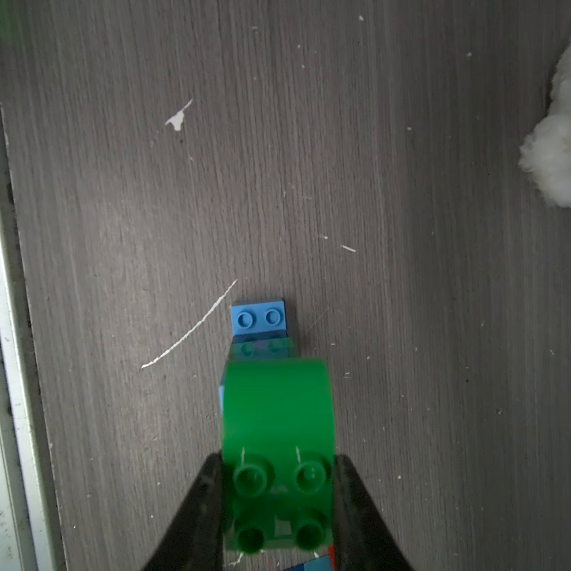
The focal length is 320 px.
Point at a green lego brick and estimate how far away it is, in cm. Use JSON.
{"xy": [277, 413], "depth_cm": 8.9}
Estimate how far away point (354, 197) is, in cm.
20.6
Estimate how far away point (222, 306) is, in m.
0.20
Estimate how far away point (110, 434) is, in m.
0.21
